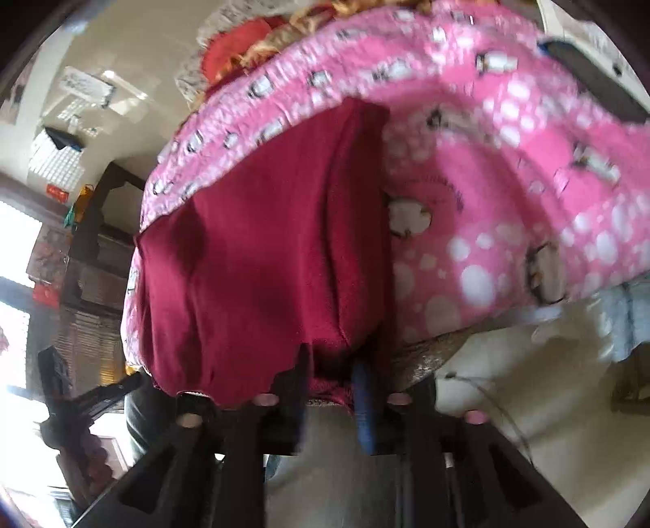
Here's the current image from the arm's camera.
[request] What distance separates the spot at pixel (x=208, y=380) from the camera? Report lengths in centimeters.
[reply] 17.6
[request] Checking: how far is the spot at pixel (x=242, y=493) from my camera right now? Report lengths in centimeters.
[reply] 4.1
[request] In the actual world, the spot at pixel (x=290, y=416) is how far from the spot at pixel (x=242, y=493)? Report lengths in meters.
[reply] 0.033
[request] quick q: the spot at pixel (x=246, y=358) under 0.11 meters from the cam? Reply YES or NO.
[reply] NO
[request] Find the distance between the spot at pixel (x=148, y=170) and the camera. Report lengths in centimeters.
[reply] 136.2
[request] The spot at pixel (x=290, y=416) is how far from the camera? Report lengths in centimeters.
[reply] 7.2
